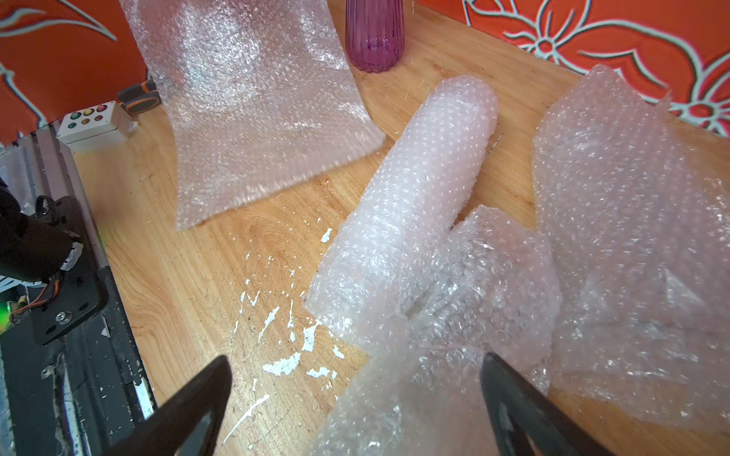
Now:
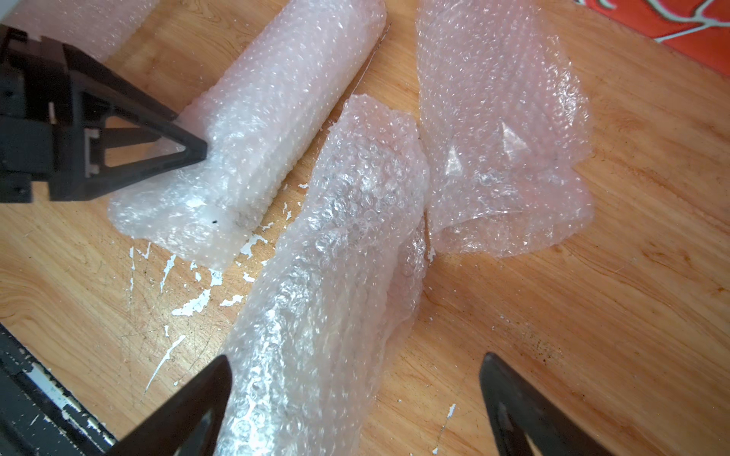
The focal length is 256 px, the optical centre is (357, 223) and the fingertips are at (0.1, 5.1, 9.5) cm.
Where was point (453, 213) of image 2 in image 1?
[598, 358]
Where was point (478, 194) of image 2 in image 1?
[638, 347]
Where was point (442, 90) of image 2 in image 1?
[575, 213]
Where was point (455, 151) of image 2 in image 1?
[595, 283]
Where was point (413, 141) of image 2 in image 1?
[548, 264]
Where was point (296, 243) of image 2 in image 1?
[423, 348]
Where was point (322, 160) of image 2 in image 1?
[446, 263]
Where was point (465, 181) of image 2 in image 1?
[616, 324]
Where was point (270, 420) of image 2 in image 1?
out of view
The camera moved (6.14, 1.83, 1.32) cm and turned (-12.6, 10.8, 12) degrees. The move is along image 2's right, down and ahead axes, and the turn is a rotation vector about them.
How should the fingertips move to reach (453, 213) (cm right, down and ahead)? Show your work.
In image 1: (598, 358)
Lens distortion: small
Without the rotation = (598, 358) rotated by (12.6, -10.8, -12) degrees = (522, 243)
Shift in x = 522 - 453 = 69 px
Pixels from centre = 522 - 357 = 165 px
Depth = (focal length * move right - pixels from centre * move ahead) / shift = (256 * 6.14 - 165 * 1.32) / 69 = (1571.84 - 217.8) / 69 = 1354.04 / 69 = 19.6 cm
Right of the camera = (x - centre x) * depth / focal length = (453 - 357) * 19.6 / 256 = 7.4 cm
Down from the camera = (y - centre y) * depth / focal length = (213 - 223) * 19.6 / 256 = -0.8 cm
From the fingertips = (right, down, depth) - fingertips = (7.4, -0.8, 19.6) - (0.1, 5.1, 9.5) = (7.3, -5.9, 10.1) cm
Would closing now pinch that exact spot? no
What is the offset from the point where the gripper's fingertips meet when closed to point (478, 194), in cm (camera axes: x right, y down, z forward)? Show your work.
In image 1: (638, 347)
Lens distortion: small
Without the rotation = (638, 347) rotated by (12.6, -10.8, -12) degrees = (549, 227)
Shift in x = 549 - 478 = 71 px
Pixels from centre = 549 - 357 = 192 px
Depth = (focal length * move right - pixels from centre * move ahead) / shift = (256 * 6.14 - 192 * 1.32) / 71 = (1571.84 - 253.44) / 71 = 1318.4 / 71 = 18.6 cm
Right of the camera: about 8.8 cm
Down from the camera: about -1.9 cm
From the fingertips = (right, down, depth) - fingertips = (8.8, -1.9, 18.6) - (0.1, 5.1, 9.5) = (8.7, -7.0, 9.1) cm
Would closing now pinch that exact spot? no
